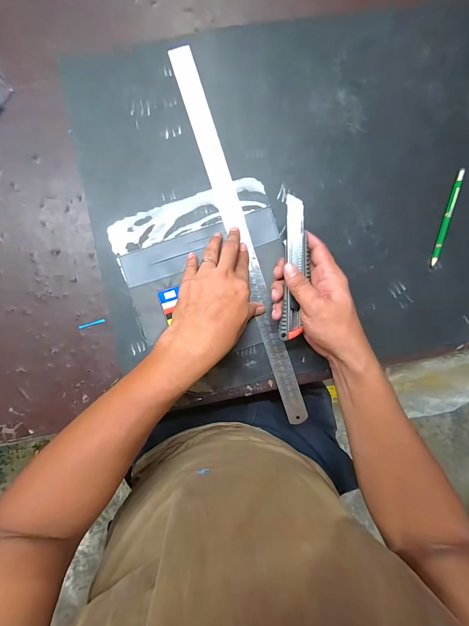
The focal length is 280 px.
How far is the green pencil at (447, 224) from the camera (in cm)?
38.6
